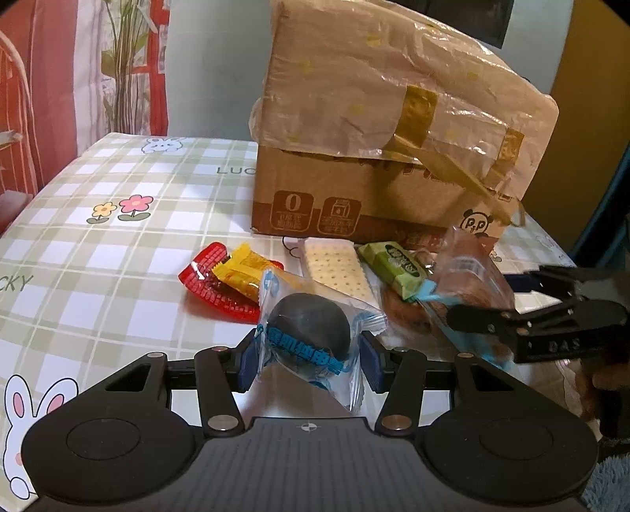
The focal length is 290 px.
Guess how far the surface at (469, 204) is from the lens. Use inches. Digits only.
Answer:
10.6
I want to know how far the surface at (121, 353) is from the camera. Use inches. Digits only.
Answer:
6.5
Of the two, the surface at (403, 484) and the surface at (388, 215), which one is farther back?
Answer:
surface at (388, 215)
